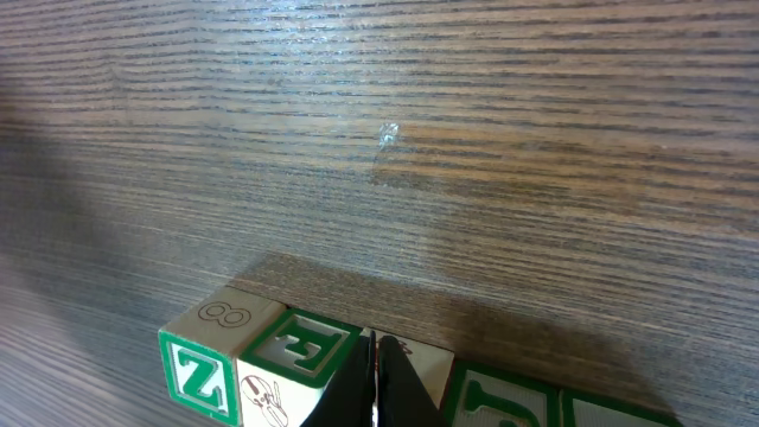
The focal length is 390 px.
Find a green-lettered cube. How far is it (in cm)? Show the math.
Location: (496, 399)
Endpoints: (447, 394), (557, 394)
Apparent span = 557 - 447 = 110 px
Real span ~ 3.1 cm
Depth = focal length * real span / apparent span = 390 * 3.1 / 110 = 11.0 cm
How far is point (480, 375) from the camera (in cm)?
11.2
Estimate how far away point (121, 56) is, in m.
0.13
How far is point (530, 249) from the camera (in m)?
0.10
